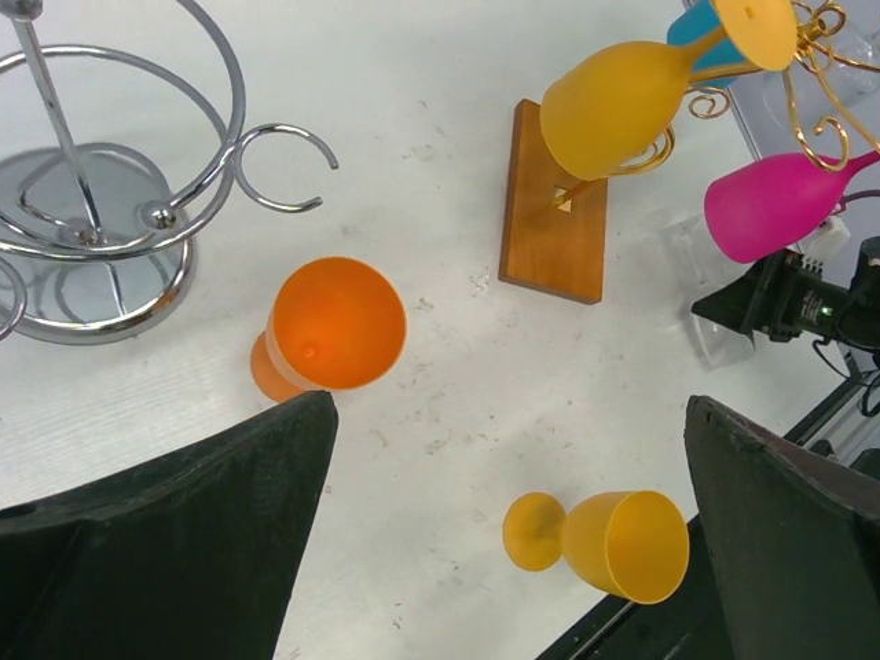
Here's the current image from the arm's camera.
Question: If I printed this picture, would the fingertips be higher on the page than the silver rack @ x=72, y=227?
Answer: No.

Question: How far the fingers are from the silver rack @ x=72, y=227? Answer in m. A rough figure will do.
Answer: 0.42m.

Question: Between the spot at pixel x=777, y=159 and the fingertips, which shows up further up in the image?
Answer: The spot at pixel x=777, y=159.

